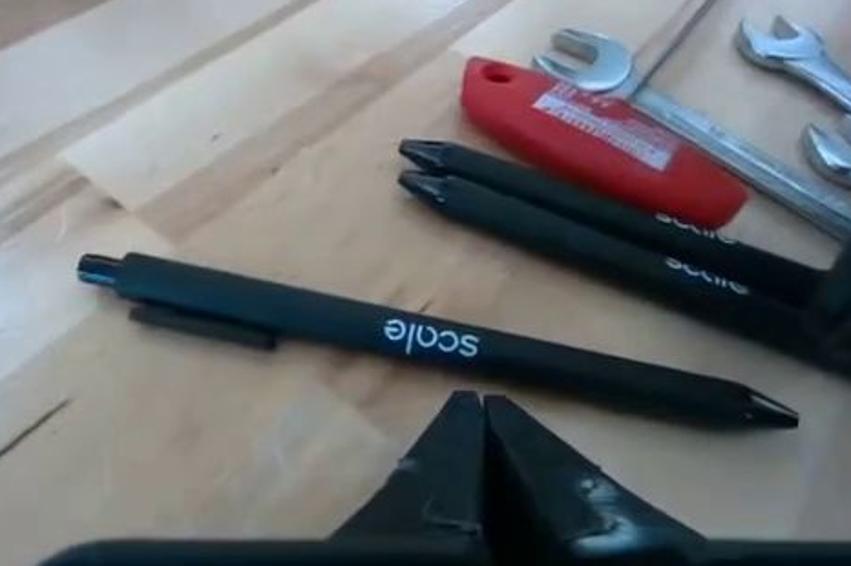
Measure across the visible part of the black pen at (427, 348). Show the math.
Actual span ~ 15.1 cm
Endpoints: (78, 274), (793, 426)
Span in pixels = sqrt((793 - 78)**2 + (426 - 274)**2) = 731 px
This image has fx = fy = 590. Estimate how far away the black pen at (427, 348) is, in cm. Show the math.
Depth = focal length * actual span / span in pixels = 590 * 15.1 / 731 = 12.2 cm
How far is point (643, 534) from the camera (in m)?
0.06
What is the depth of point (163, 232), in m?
0.14
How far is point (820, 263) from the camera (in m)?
0.14
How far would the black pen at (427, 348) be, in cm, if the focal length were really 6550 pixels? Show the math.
Depth = focal length * actual span / span in pixels = 6550 * 15.1 / 731 = 135.3 cm
